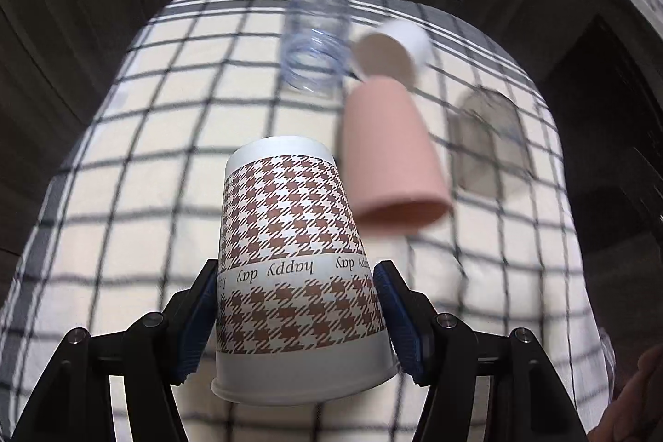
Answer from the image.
**Would a person facing the camera see the white cup located at (390, 59) to the left of the smoky cup located at (491, 139)?**
no

**After releasing the brown houndstooth paper cup located at (289, 249), which way in the camera image should the wrist move to get to the smoky cup located at (491, 139), right or left?**
right

**Does the brown houndstooth paper cup located at (289, 249) fail to be farther from the camera than the white cup located at (390, 59)?**
yes

**Which sits closer to the frame's left border: the white cup located at (390, 59) or the brown houndstooth paper cup located at (289, 249)?**
the brown houndstooth paper cup

